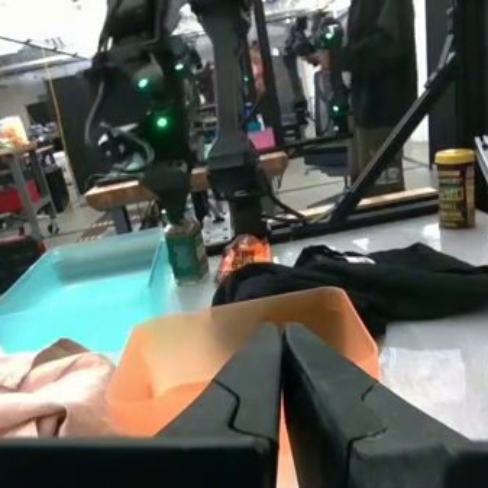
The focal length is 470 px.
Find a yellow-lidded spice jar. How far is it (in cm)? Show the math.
Position in the image: (455, 161)
Edge pixels: (454, 149), (454, 228)
Size in pixels = 228 - 149 = 79 px
Actual size: about 11.2 cm
Distance from the camera = focal length * actual size / size in pixels = 470 * 11.2 / 79 = 66.6 cm
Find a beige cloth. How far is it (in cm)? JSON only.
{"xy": [23, 396], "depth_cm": 36.5}
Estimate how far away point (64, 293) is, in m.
0.74
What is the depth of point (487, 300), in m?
0.45
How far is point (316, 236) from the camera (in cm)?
77.8
